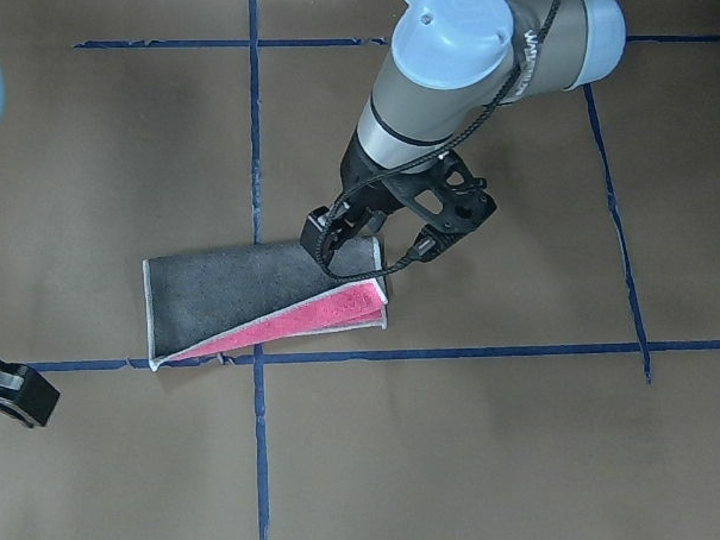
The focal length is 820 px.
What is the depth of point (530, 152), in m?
0.951
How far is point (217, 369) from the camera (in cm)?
82.8
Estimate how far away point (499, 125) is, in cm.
96.6
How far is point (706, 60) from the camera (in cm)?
101.6
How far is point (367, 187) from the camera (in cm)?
70.9
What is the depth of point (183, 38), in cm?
99.1
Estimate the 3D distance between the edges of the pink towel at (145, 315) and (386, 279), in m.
0.252
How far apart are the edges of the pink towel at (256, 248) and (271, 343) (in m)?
0.108
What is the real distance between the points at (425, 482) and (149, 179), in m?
0.439
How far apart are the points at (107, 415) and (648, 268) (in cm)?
59.1
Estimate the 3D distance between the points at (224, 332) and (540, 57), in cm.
40.3
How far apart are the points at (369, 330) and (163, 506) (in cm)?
26.6
